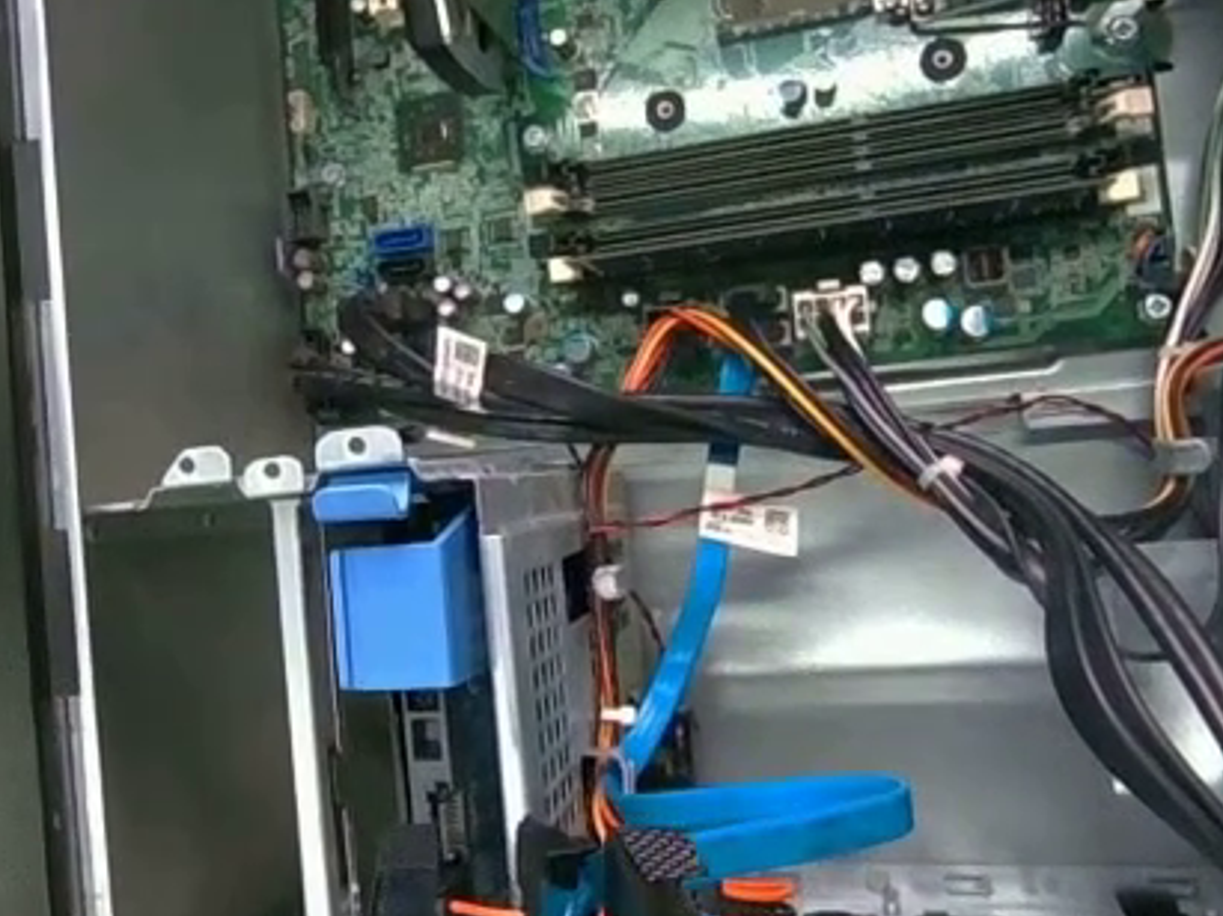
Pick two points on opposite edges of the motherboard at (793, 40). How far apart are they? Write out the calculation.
Real size ≈ 25.3 cm
Edges: (284, 40), (1161, 40)
Size in pixels = 1161 - 284 = 877 px
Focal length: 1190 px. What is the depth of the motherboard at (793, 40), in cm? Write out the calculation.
Distance = focal length · real size / size in pixels = 1190 · 25.3 / 877 = 34.3 cm
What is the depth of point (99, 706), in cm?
22.7
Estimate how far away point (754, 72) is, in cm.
33.4
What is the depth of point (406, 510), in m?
0.21
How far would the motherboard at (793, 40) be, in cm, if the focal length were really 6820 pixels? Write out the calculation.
Distance = focal length · real size / size in pixels = 6820 · 25.3 / 877 = 196.7 cm
